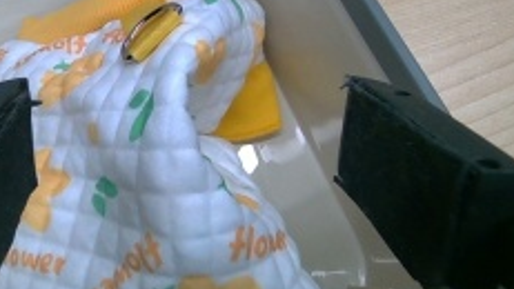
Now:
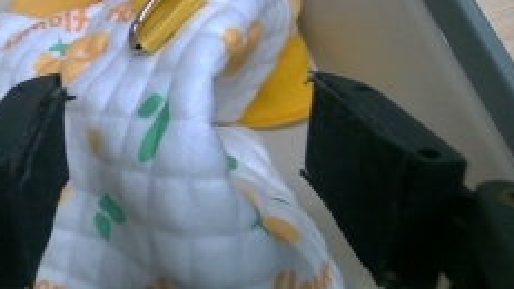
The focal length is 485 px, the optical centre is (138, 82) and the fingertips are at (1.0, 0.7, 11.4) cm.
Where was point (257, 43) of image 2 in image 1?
[223, 57]
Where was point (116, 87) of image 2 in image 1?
[111, 89]
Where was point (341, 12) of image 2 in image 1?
[298, 41]
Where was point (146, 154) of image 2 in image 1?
[135, 134]
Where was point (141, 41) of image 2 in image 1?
[131, 52]
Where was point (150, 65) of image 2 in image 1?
[138, 71]
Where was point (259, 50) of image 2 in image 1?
[227, 65]
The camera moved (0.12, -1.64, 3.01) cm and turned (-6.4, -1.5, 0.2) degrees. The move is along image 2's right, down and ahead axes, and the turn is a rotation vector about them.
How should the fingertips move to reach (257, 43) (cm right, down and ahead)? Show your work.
Same point in image 1: (223, 57)
Lens distortion: small
Without the rotation = (223, 57) rotated by (6.4, 1.5, -0.2) degrees = (237, 2)
Shift in y = 2 - 43 = -41 px
Pixels from centre = 2 - 82 = -80 px
Depth = (focal length * move down - pixels from centre * move ahead) / shift = (485 * (-1.64) - (-80) * 3.01) / (-41) = (-795.4 - (-240.8)) / (-41) = -554.6 / (-41) = 13.5 cm
Right of the camera = (x - centre x) * depth / focal length = (257 - 138) * 13.5 / 485 = 3.3 cm
Down from the camera = (y - centre y) * depth / focal length = (43 - 82) * 13.5 / 485 = -1.1 cm
From the fingertips = (right, down, depth) - fingertips = (3.3, -1.1, 13.5) - (1.0, 0.7, 11.4) = (2.3, -1.8, 2.1) cm
Would the fingertips close on that exact spot? no
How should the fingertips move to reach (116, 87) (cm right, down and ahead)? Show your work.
Same point in image 1: (111, 89)
Lens distortion: small
Without the rotation = (111, 89) rotated by (6.4, 1.5, -0.2) degrees = (124, 35)
Shift in y = 35 - 87 = -52 px
Pixels from centre = 35 - 82 = -47 px
Depth = (focal length * move down - pixels from centre * move ahead) / shift = (485 * (-1.64) - (-47) * 3.01) / (-52) = (-795.4 - (-141.47)) / (-52) = -653.93 / (-52) = 12.6 cm
Right of the camera = (x - centre x) * depth / focal length = (116 - 138) * 12.6 / 485 = -0.6 cm
Down from the camera = (y - centre y) * depth / focal length = (87 - 82) * 12.6 / 485 = 0.1 cm
From the fingertips = (right, down, depth) - fingertips = (-0.6, 0.1, 12.6) - (1.0, 0.7, 11.4) = (-1.6, -0.6, 1.2) cm
Would the fingertips close on that exact spot? maybe
